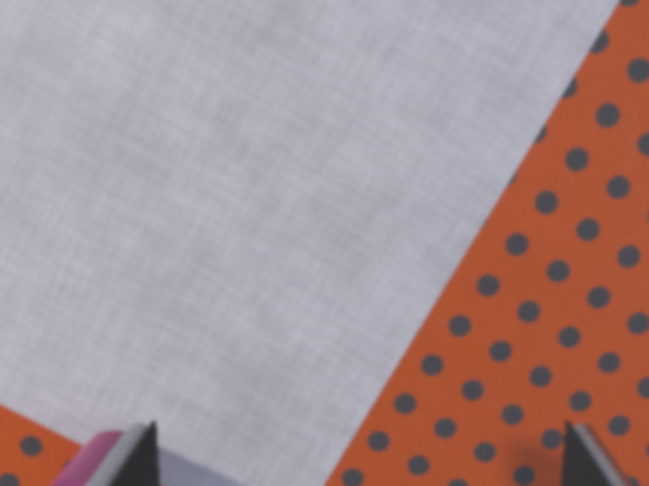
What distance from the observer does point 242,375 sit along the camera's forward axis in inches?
9.27

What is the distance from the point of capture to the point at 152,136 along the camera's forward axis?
0.219 m

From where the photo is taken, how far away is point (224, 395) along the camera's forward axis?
238mm

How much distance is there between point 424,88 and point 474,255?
61mm

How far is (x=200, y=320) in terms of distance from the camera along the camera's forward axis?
23.2 cm

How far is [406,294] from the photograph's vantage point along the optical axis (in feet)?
0.736

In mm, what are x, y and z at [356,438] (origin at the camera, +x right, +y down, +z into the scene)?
(12, 73, 238)

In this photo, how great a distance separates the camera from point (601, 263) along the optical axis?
0.217 meters

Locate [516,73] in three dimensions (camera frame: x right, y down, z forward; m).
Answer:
(0.065, -0.057, 0.205)

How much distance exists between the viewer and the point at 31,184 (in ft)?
0.741

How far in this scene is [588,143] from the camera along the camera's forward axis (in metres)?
0.208

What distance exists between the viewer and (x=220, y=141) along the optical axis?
0.714ft

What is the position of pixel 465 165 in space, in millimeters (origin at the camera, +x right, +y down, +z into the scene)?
(49, -27, 213)
